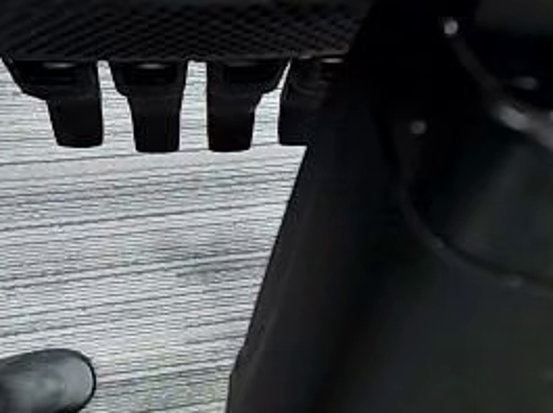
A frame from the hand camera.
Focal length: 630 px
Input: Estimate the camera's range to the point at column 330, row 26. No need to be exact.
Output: roughly 7 cm
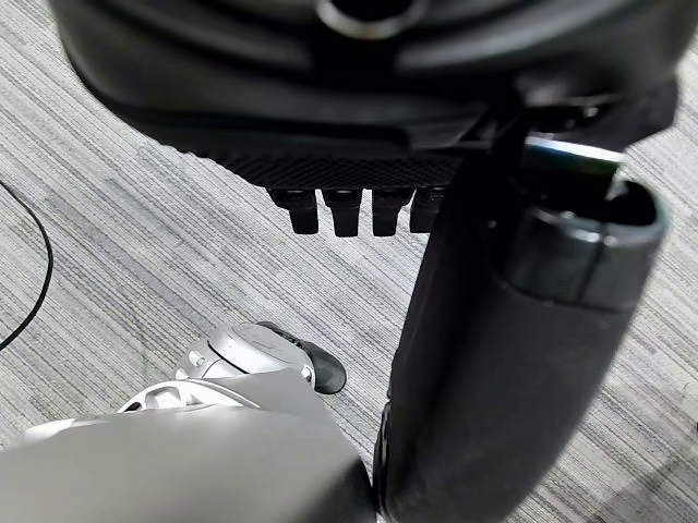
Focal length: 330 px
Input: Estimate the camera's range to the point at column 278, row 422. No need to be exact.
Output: roughly 14 cm
